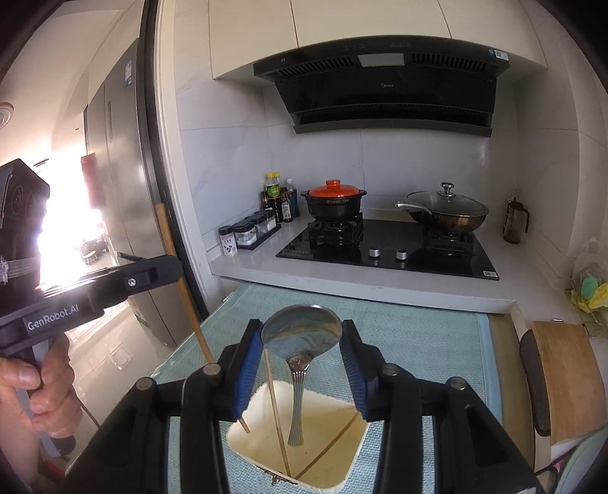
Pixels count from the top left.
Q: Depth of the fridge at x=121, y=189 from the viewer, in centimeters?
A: 84.1 cm
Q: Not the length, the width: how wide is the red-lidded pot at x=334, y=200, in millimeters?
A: 201 mm
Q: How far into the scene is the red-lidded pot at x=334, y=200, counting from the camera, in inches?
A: 30.8 in
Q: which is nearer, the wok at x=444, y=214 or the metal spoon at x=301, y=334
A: The metal spoon
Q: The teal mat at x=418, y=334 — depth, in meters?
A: 0.487 m
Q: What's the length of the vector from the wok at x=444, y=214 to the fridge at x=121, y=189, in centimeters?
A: 132.6 cm
